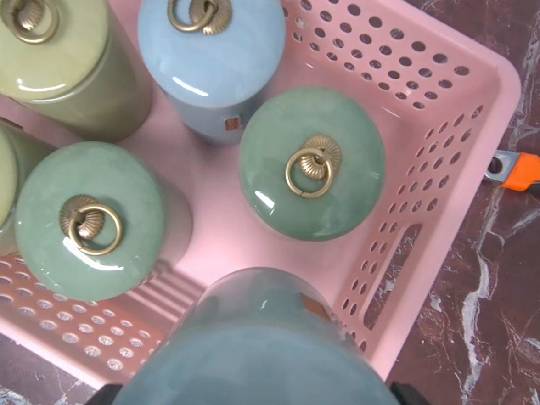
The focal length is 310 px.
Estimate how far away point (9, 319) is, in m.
0.167
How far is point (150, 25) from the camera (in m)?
0.162
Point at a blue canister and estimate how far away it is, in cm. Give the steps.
Pixel: (211, 14)
Edges: (139, 13), (274, 72)
Apparent size = √((274 − 139)² + (72 − 13)²) = 147 px
Actual size ≈ 7.7 cm
Distance from the camera = focal length × actual size / apparent size = 310 × 7.7 / 147 = 16.2 cm
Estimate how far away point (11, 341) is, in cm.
24.6
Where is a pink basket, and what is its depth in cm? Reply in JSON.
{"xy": [434, 86], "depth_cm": 20.8}
